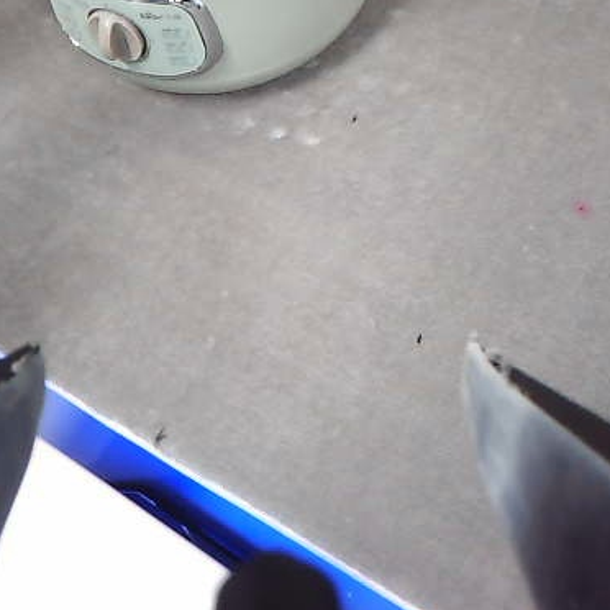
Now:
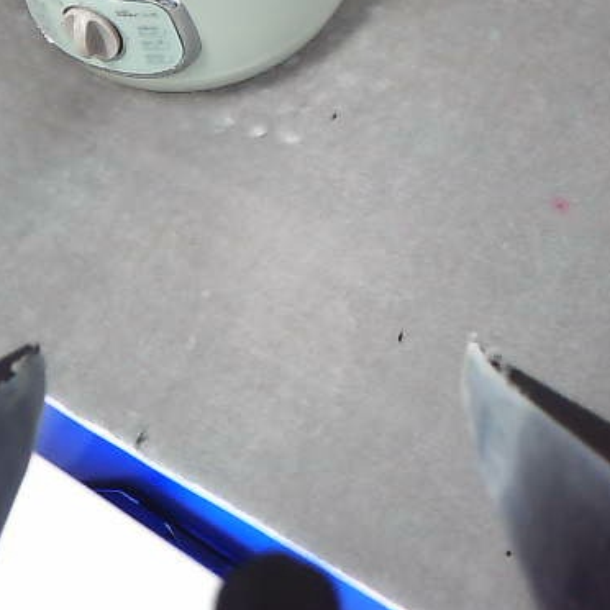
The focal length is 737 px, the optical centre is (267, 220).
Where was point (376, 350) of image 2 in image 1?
[394, 351]
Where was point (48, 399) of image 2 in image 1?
[69, 396]
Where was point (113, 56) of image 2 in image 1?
[137, 58]
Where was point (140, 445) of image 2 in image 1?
[159, 443]
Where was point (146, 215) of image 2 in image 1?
[167, 216]
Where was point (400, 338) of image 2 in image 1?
[419, 340]
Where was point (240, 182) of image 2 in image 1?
[260, 184]
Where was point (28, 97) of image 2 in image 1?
[52, 99]
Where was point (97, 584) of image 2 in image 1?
[116, 580]
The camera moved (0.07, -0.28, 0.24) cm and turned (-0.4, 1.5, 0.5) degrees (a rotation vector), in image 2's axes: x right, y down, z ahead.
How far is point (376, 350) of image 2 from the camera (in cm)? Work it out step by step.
Match in image 1: (394, 351)
Lens distortion: small
With the camera's turn undone = (394, 351) rotated by (0.4, -1.5, -0.5) degrees = (375, 344)
Parallax in y = 344 - 350 = -6 px, too small to triangulate
Depth: about 43.2 cm
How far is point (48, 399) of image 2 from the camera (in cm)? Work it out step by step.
Match in image 1: (69, 396)
Lens distortion: small
With the camera's turn undone = (69, 396) rotated by (0.4, -1.5, -0.5) degrees = (50, 394)
Parallax in y = 394 - 399 = -5 px, too small to triangulate
Depth: about 44.3 cm
